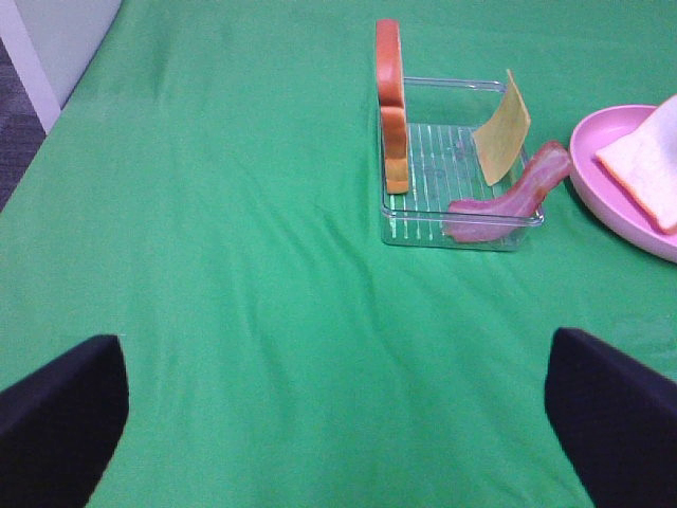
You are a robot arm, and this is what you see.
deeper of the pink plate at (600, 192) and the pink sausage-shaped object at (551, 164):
pink plate
